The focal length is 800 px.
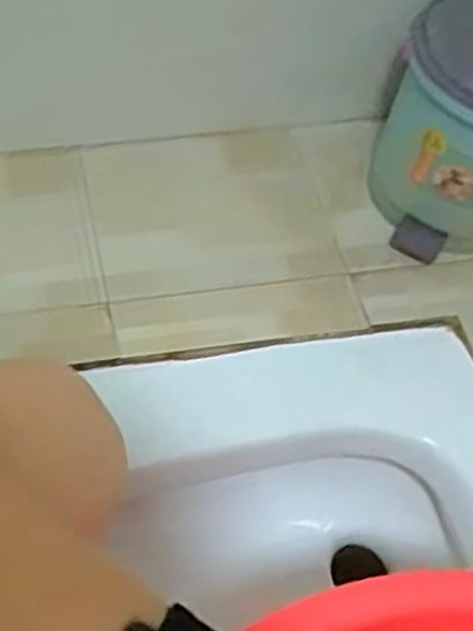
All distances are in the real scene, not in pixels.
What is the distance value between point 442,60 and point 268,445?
461 mm

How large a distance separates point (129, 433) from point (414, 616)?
352 millimetres

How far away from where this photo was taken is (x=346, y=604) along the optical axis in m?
0.59

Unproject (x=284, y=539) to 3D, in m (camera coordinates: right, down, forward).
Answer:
(0.054, 0.266, 0.988)

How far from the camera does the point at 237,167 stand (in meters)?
1.07

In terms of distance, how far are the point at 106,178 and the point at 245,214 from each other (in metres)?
0.19

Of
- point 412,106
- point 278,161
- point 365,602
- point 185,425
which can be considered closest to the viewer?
point 365,602

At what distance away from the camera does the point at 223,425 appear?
2.836ft

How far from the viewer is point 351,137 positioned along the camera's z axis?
1.10 meters

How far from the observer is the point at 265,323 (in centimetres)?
94.7

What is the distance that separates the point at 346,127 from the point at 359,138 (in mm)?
26

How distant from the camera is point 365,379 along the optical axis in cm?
92.1

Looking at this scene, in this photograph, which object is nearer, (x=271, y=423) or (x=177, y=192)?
(x=271, y=423)

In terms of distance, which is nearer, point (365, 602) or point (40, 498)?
point (40, 498)

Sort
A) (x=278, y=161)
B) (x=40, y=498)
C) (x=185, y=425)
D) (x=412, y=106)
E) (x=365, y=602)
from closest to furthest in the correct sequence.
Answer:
(x=40, y=498) < (x=365, y=602) < (x=185, y=425) < (x=412, y=106) < (x=278, y=161)

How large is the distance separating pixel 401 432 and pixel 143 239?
0.37 m

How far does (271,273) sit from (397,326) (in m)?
0.16

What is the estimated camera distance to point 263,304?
37.88 inches

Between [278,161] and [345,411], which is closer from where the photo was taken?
[345,411]

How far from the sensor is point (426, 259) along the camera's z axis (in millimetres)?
1035

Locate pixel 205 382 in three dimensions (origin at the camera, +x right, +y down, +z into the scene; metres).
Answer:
(-0.035, 0.074, 0.896)

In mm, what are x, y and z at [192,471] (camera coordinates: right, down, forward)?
(-48, 165, 868)

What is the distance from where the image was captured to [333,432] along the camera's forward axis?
88.5 centimetres
